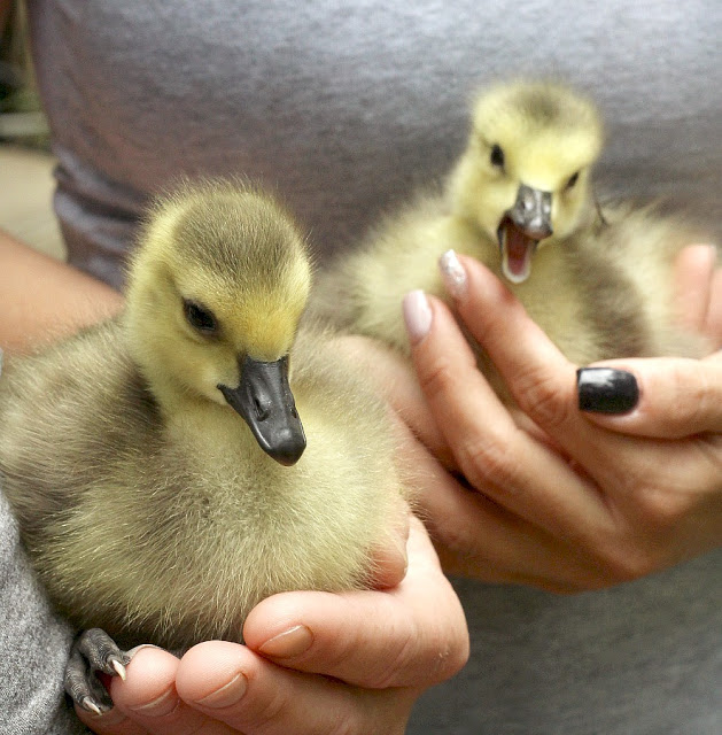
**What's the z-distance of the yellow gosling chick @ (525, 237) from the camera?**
315mm

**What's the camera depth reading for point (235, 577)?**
242mm

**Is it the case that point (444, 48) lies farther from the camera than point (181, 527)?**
yes

